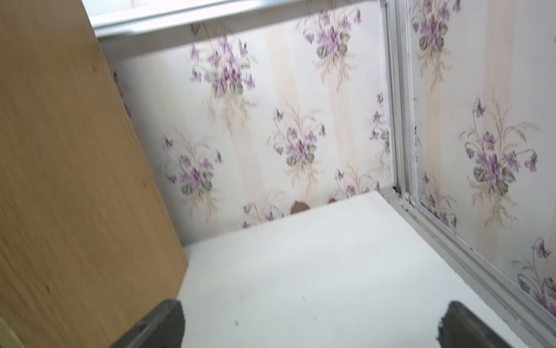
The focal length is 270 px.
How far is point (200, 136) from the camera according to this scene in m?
0.538

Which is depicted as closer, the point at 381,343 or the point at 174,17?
the point at 381,343

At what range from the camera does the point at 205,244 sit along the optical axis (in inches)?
21.37

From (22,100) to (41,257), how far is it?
12.3 cm

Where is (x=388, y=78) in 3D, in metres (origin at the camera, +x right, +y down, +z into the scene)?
(0.226, -0.182, 0.520)

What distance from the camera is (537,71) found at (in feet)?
0.866

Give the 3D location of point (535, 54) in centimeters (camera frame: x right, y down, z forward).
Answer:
(28.1, -12.1, 26.1)

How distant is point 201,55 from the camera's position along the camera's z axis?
0.486m

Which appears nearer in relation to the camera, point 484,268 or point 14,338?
point 14,338

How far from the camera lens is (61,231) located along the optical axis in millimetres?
258

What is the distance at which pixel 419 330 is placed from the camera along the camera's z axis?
0.287 metres

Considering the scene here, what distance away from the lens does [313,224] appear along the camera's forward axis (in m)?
0.508

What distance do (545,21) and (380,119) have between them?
0.318 metres

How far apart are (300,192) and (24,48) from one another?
0.458 metres

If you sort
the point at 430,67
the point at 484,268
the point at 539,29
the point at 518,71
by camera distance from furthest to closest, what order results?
the point at 430,67
the point at 484,268
the point at 518,71
the point at 539,29

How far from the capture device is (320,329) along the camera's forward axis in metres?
0.321

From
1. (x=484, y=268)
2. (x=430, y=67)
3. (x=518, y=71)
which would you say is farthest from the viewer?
(x=430, y=67)

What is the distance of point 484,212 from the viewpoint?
0.388 metres

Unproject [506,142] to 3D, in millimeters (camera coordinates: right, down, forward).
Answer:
(300, -39, 324)

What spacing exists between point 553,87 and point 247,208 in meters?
0.515

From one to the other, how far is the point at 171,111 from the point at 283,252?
31.5 centimetres

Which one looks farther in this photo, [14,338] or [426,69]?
[426,69]

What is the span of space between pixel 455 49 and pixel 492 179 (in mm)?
187
